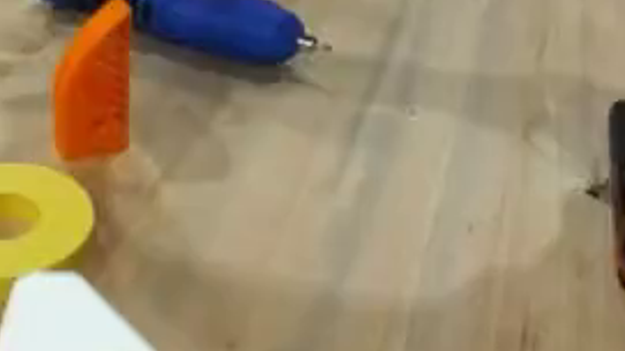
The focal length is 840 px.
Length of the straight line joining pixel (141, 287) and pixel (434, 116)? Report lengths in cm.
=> 25.4 cm
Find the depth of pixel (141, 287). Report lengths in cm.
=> 39.6 cm
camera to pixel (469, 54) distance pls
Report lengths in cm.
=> 65.5 cm
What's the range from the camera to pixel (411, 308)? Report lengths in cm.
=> 41.5 cm
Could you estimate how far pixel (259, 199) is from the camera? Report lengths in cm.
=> 46.6 cm
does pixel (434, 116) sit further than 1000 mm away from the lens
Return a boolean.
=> False
